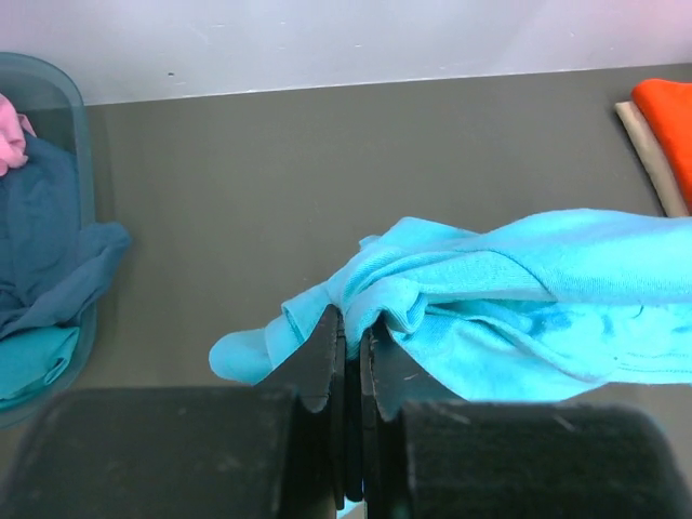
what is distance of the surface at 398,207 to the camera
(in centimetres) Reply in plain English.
About 51.7 centimeters from the camera.
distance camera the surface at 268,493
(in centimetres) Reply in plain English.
The surface at 268,493 sits about 3.3 centimeters away.
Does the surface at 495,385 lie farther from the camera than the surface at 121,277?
No.
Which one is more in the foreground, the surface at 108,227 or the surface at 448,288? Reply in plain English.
The surface at 448,288 sits closer.
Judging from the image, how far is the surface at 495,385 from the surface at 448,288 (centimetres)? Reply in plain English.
About 6.1 centimeters.
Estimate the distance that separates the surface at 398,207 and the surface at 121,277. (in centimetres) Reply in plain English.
That's roughly 31.8 centimeters.
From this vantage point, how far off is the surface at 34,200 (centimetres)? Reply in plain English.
40.0 centimeters.
